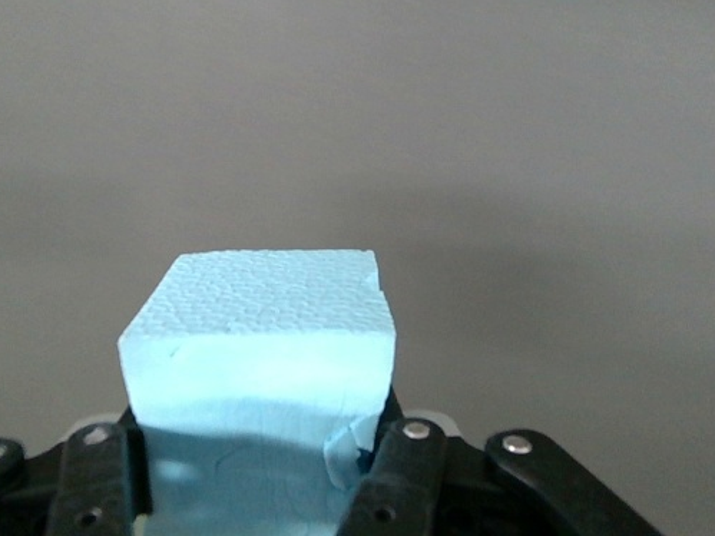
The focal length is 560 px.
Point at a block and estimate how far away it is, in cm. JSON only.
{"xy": [257, 353], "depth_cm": 13.7}
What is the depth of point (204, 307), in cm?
15.7
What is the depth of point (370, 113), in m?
0.426
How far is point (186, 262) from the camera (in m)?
0.194
